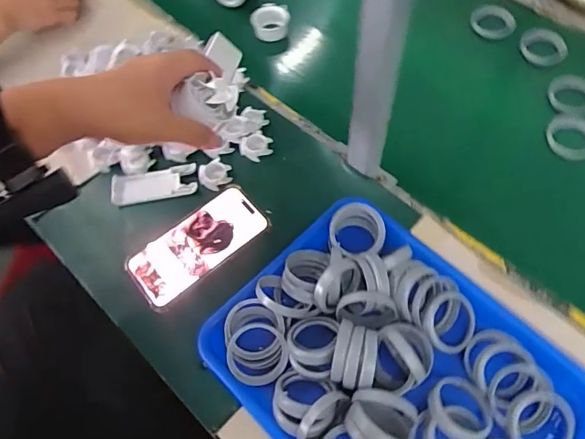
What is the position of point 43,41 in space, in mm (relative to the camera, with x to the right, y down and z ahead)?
(-412, -293, 779)

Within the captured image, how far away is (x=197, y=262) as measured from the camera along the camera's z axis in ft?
1.786

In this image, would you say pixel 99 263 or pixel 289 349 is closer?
pixel 289 349

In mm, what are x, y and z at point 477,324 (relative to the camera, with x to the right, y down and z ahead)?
(191, 108, 486)

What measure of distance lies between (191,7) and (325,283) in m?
1.043

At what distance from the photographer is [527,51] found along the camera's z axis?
731 mm

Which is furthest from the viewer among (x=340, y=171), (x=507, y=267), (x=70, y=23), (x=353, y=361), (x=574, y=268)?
(x=70, y=23)

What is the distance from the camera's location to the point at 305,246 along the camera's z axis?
1.733 feet

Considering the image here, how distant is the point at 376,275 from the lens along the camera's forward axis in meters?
0.475

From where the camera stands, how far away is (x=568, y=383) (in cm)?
44.9

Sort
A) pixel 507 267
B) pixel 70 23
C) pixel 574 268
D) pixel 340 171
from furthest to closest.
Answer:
pixel 70 23, pixel 574 268, pixel 340 171, pixel 507 267

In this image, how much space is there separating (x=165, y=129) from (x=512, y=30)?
0.604 m

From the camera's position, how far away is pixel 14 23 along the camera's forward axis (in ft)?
2.491

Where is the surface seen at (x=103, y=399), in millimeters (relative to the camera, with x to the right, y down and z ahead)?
(-234, 222, 582)

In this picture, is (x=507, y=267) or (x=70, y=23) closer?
(x=507, y=267)

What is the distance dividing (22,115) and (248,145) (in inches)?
11.58

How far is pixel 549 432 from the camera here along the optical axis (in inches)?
17.26

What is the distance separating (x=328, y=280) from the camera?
0.469 metres

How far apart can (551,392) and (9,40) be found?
88.9cm

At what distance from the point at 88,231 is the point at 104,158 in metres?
0.100

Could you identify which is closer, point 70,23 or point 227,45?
point 227,45

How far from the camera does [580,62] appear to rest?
755 mm

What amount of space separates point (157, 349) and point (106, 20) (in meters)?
0.561
